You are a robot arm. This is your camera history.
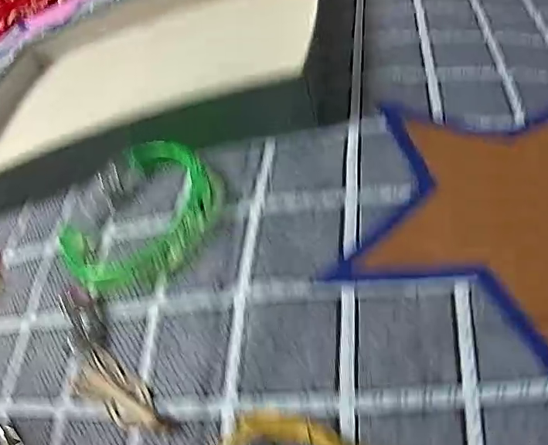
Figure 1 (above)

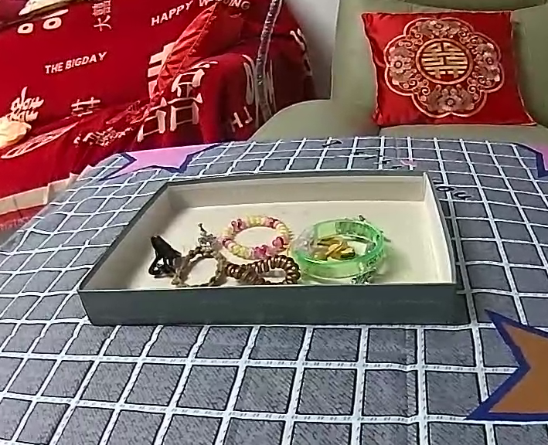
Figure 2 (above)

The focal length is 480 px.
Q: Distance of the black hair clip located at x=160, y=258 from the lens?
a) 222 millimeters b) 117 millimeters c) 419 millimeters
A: c
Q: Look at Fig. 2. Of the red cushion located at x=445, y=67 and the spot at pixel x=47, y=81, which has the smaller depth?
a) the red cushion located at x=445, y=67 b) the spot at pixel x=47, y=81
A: a
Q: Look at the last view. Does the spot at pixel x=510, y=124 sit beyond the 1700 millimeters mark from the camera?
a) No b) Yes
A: a
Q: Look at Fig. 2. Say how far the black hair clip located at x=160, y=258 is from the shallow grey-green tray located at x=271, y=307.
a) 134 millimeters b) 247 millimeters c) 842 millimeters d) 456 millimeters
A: a
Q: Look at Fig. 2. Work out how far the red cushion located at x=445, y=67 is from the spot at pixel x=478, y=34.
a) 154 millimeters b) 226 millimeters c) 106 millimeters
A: a
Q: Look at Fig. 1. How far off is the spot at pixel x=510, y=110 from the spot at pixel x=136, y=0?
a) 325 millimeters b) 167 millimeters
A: a
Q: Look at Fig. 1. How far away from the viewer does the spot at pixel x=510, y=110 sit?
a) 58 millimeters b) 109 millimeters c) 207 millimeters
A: c
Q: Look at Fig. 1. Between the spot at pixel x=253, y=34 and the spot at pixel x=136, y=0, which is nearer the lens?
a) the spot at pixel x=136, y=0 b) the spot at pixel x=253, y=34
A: b
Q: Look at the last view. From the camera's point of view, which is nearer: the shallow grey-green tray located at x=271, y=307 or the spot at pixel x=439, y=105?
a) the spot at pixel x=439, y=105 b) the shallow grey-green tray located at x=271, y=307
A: b
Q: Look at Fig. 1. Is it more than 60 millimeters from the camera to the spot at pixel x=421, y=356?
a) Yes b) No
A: a
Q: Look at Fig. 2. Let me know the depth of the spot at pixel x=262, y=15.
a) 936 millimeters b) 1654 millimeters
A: b
